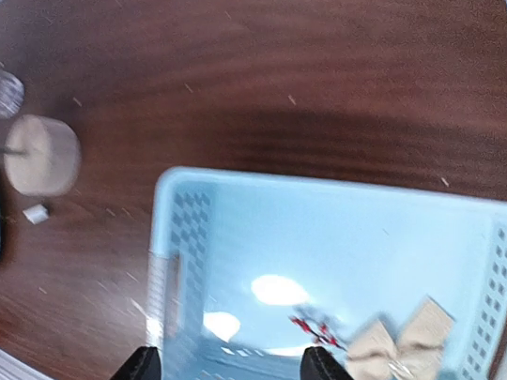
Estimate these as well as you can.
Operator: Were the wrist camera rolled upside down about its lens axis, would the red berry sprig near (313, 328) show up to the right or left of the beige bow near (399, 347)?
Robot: right
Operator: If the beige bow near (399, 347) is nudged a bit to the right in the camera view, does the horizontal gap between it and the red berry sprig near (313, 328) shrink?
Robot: no
